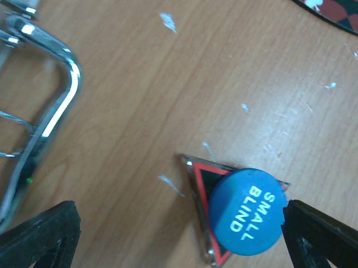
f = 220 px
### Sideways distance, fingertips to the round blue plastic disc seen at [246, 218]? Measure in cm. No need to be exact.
Roughly 4 centimetres right for the round blue plastic disc seen at [246, 218].

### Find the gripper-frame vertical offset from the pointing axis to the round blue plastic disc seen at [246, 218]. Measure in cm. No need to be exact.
Target offset 2 centimetres down.

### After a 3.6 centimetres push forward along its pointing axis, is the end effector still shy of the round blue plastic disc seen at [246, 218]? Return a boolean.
False

